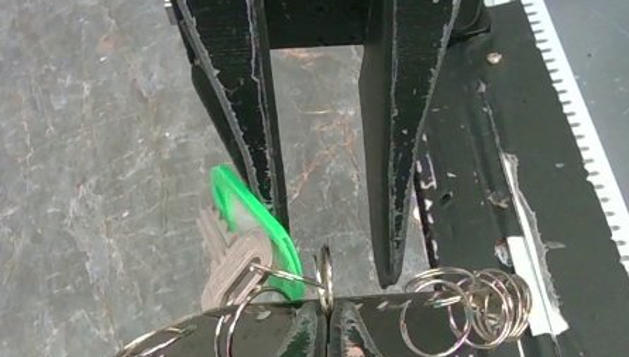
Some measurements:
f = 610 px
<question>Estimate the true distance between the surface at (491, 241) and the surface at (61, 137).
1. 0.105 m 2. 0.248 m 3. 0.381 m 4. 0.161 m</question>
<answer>3</answer>
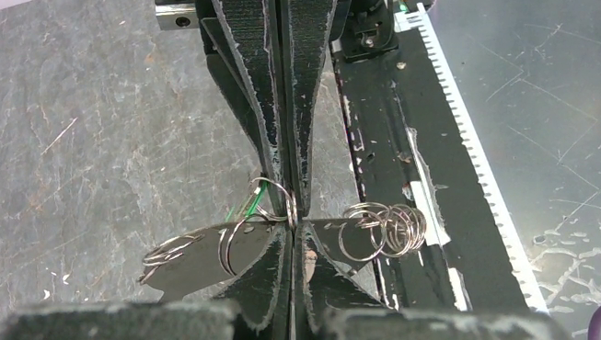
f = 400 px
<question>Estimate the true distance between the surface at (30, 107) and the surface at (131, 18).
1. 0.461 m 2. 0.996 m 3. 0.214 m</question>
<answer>3</answer>
